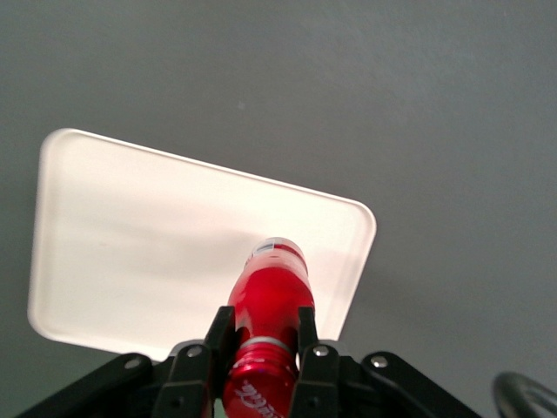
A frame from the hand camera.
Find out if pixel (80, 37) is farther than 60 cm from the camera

No.

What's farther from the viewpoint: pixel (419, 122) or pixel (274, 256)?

Pixel (419, 122) is further.

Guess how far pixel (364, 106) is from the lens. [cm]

That's 33.9 cm.

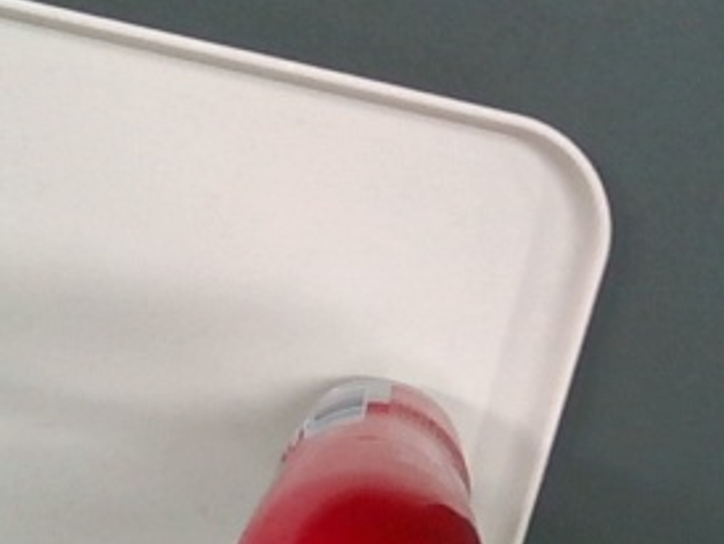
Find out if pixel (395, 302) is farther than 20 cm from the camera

Yes.

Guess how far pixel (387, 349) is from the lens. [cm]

That's 27.5 cm.

